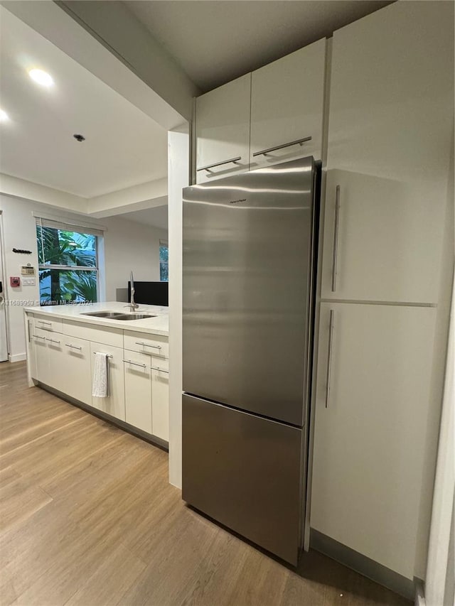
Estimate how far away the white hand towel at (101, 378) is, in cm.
208.4
